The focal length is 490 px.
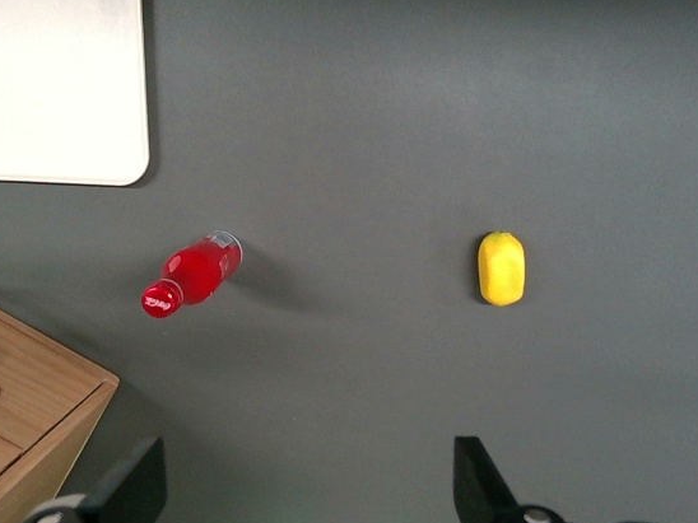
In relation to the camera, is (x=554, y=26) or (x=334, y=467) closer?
(x=554, y=26)

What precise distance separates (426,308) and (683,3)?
15.87 inches

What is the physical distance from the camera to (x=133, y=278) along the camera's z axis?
0.566 m

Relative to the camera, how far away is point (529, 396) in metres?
0.602

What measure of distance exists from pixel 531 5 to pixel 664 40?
0.141 metres

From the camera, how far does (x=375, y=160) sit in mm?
537

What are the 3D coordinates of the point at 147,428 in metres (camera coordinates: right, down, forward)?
(-0.258, 0.214, 0.610)

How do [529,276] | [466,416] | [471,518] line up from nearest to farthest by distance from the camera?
[471,518]
[529,276]
[466,416]

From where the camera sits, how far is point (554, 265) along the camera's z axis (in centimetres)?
56.4

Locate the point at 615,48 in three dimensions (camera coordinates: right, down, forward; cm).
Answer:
(27.3, -21.8, 51.4)

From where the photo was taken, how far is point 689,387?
23.63 inches

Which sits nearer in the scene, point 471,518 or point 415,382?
point 471,518

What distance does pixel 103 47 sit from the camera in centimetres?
50.7

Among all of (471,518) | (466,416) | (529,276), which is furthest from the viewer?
(466,416)

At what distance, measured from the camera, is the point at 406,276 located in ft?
1.859

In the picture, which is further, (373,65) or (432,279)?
(432,279)

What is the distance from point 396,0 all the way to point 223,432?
0.535 m

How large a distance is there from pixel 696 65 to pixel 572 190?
169 millimetres

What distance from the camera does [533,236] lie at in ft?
1.826

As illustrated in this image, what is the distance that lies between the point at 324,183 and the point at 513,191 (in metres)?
0.208

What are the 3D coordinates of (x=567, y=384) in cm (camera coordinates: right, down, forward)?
(26.6, 15.1, 59.9)

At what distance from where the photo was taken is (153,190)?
0.543m

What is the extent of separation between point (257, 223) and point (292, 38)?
0.196m
